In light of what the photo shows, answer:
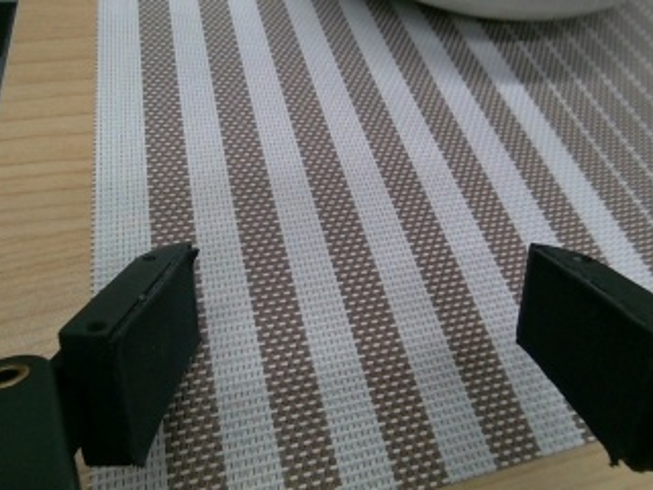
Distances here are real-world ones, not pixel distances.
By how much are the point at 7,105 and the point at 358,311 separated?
12.8cm

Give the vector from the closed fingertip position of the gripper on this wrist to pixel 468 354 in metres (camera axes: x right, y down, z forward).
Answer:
(0.028, 0.020, 0.000)

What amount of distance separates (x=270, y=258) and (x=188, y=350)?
0.034 m

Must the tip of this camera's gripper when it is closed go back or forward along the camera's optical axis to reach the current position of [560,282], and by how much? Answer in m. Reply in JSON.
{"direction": "back", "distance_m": 0.029}

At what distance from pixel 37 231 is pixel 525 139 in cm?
15.6

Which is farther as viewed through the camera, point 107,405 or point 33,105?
point 33,105

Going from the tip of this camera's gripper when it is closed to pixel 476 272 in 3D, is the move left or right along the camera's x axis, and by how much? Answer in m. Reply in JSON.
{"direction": "right", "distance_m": 0.035}

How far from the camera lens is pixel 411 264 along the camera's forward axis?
12.6cm

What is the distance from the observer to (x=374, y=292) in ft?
0.394

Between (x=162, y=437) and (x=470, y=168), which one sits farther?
(x=470, y=168)

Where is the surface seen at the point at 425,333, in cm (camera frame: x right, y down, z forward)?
(2.6, 2.3, 11.6)

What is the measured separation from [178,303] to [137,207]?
54mm

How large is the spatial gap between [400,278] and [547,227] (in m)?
0.052

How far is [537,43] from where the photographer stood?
186 millimetres

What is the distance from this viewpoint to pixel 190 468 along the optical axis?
9.4cm

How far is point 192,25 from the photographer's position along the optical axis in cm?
16.9

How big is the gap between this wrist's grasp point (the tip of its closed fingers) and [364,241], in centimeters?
1.7

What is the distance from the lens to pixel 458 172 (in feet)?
0.475

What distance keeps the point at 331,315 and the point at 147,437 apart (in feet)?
0.182

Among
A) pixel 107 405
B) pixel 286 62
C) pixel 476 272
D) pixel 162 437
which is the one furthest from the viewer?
pixel 286 62

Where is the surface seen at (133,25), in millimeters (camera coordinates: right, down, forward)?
(-73, -83, 165)

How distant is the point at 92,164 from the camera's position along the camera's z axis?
13.1 centimetres

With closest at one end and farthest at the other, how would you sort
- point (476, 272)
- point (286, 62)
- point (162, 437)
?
point (162, 437)
point (476, 272)
point (286, 62)

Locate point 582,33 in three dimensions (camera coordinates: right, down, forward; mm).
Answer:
(112, -92, 193)

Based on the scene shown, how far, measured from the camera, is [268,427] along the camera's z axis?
0.328 ft

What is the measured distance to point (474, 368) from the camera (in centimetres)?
11.2
